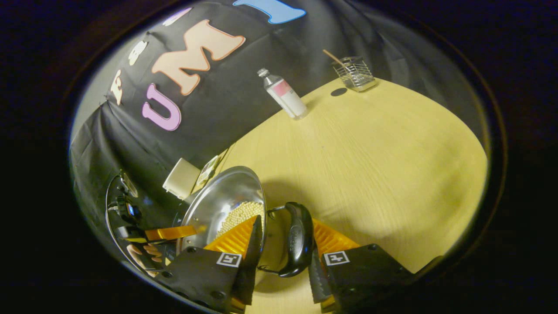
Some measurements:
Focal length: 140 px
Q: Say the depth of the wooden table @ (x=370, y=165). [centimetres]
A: Looks like 16.4 cm.
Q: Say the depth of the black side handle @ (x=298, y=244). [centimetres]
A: Looks like 7.6 cm.
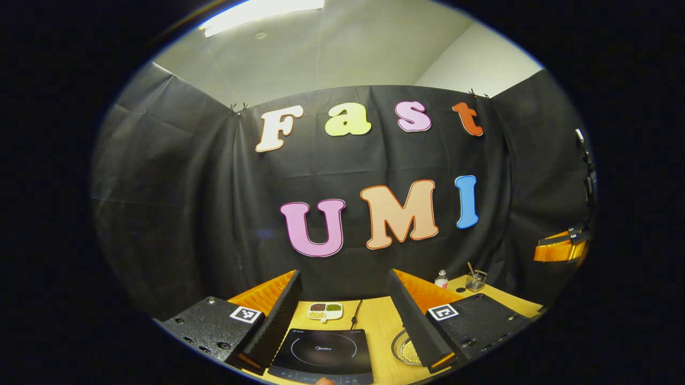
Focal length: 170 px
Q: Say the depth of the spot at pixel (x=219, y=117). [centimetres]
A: Looks like 68.7 cm.
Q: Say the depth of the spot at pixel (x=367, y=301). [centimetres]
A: Looks like 68.1 cm.
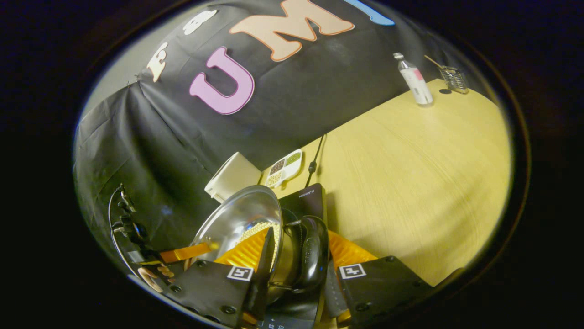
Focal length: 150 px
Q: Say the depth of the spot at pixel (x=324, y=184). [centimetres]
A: Looks like 35.5 cm.
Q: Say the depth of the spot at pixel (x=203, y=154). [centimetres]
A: Looks like 66.3 cm.
